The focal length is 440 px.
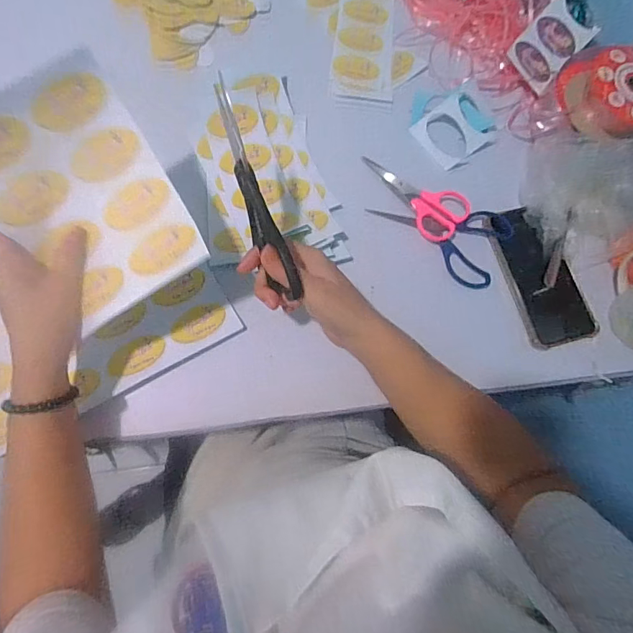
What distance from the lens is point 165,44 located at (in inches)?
20.84

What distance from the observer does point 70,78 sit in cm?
32.5

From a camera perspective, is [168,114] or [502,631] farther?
[168,114]

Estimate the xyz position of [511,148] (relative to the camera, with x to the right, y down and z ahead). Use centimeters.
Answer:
(24.4, -21.8, 57.8)

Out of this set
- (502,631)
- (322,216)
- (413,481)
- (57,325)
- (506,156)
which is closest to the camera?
(502,631)

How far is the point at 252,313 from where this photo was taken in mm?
473

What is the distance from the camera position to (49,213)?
0.348 metres

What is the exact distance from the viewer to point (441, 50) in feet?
2.005

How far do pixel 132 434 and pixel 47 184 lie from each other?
251mm

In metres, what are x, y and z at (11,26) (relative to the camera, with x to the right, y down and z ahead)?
(-0.412, -0.392, 0.518)

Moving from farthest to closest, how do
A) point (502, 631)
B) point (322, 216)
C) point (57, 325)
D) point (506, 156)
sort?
point (506, 156)
point (322, 216)
point (57, 325)
point (502, 631)

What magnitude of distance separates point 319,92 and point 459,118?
0.604ft

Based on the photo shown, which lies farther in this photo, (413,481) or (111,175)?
(111,175)

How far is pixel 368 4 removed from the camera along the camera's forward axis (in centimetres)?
60.7

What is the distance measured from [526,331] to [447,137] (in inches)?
10.25

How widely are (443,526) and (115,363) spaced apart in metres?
0.331

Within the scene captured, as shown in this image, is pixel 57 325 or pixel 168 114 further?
pixel 168 114

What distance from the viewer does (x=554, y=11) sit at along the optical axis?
607 millimetres

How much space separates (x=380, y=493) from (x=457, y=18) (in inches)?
24.93

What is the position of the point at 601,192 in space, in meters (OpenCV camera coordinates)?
(0.326, -0.148, 0.542)

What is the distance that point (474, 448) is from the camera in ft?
1.297

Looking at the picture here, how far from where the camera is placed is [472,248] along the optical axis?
1.771ft

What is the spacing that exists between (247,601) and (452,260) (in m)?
0.415
